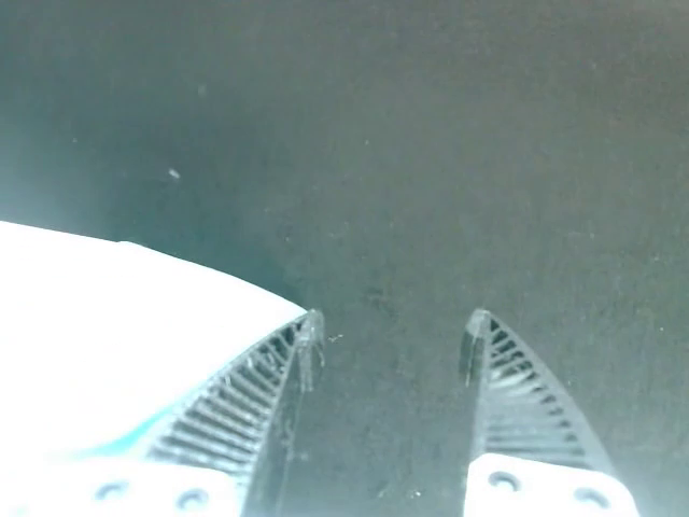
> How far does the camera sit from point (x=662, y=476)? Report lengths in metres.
0.27 m
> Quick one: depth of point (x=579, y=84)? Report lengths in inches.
12 in
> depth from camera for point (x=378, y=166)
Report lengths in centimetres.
30 cm
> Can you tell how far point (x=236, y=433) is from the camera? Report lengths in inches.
4 in
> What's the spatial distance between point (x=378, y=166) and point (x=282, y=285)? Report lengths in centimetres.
9 cm
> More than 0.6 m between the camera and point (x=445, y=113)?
no
